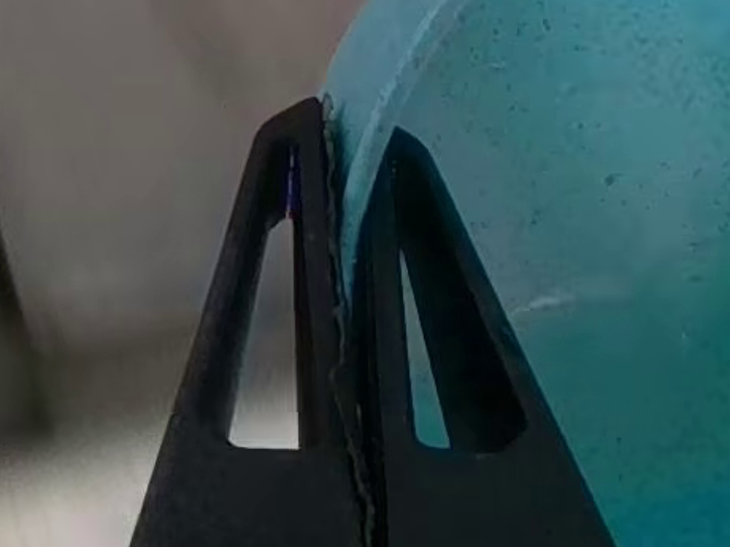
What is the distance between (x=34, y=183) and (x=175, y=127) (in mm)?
77

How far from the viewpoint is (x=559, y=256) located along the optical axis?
17.5cm

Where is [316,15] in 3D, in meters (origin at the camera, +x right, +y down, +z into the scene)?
(-0.027, -0.136, 0.533)

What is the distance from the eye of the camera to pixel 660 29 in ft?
0.535

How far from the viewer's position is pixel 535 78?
16.2cm

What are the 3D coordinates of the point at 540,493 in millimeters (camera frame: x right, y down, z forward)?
(13, 17, 85)

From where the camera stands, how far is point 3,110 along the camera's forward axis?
48.9 centimetres

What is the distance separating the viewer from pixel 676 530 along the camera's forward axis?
162 mm

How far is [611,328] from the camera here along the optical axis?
0.587 feet

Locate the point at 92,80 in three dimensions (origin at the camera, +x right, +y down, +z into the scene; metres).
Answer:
(-0.138, -0.097, 0.500)

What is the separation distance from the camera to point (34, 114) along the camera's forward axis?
494 mm

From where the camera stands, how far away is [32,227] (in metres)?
0.488

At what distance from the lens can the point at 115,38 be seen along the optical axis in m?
0.504
